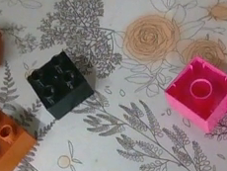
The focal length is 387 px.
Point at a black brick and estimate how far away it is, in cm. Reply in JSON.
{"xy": [58, 83], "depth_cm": 25.4}
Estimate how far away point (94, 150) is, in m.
0.24
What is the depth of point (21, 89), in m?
0.28
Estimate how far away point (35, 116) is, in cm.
26.7
